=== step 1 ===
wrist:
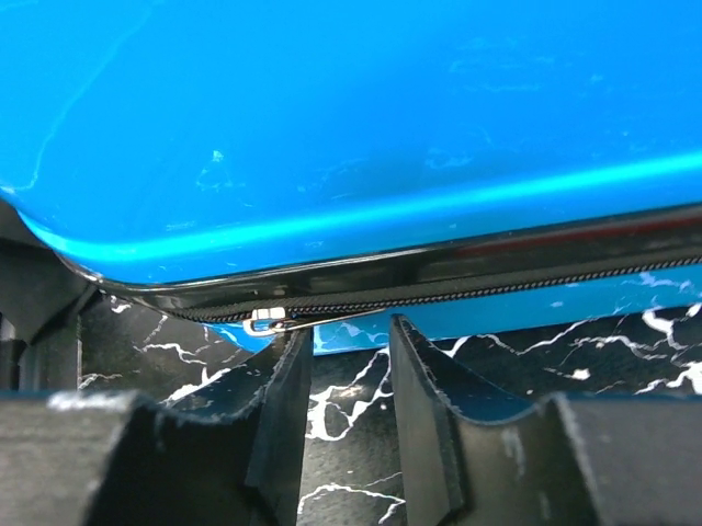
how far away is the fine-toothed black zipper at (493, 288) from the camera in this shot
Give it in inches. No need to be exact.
around 5 inches

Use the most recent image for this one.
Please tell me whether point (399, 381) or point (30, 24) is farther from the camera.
point (399, 381)

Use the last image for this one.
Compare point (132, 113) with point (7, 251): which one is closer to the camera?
point (132, 113)

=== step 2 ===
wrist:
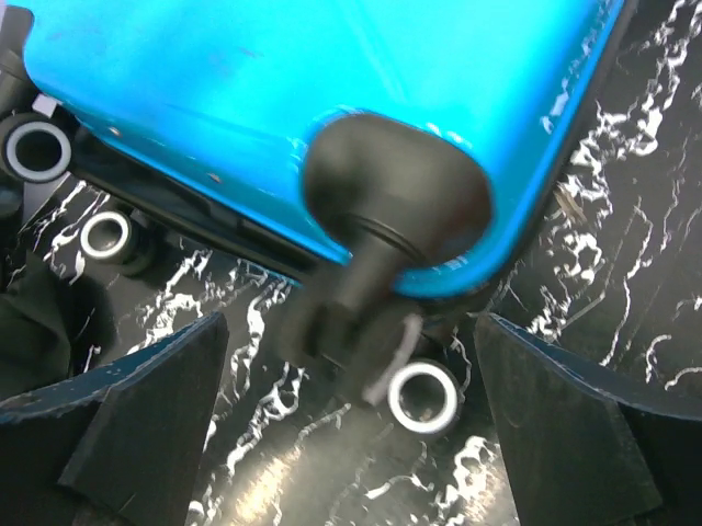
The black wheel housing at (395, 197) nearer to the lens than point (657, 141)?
yes

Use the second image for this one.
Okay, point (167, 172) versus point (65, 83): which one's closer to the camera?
point (65, 83)

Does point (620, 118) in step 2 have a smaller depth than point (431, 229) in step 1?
no

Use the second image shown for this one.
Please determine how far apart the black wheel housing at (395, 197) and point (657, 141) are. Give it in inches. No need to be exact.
around 13 inches

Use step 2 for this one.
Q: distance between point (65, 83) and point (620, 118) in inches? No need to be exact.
around 17 inches

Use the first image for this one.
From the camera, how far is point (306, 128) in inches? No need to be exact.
around 3 inches

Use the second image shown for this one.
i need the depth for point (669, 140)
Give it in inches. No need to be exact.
around 15 inches

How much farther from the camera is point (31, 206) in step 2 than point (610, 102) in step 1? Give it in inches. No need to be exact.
17 inches

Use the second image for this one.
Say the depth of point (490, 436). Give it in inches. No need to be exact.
around 13 inches

